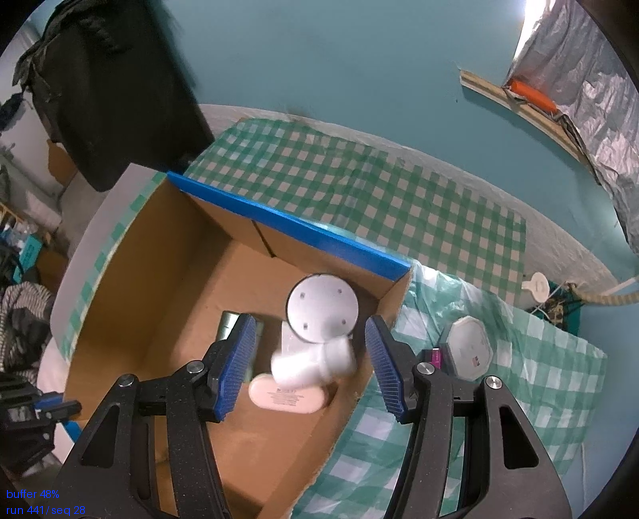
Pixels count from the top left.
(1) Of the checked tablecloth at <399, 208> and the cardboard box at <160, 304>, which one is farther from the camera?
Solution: The checked tablecloth.
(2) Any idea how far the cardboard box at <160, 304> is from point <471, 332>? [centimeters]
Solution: 34.4 cm.
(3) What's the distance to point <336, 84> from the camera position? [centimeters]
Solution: 59.4 cm.
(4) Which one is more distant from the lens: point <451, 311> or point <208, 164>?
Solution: Point <208, 164>.
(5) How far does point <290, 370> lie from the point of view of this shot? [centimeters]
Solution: 18.1 cm.
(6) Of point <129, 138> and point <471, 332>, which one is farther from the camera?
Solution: Point <129, 138>.
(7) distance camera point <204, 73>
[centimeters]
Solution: 71.5 cm.
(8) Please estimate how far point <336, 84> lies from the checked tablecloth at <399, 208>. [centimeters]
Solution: 41.4 cm.
